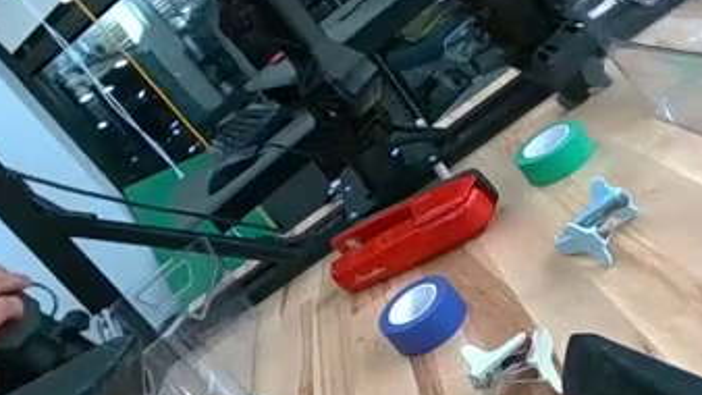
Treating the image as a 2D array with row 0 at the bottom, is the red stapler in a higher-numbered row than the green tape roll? No.
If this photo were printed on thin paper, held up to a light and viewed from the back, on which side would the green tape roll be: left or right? Left.
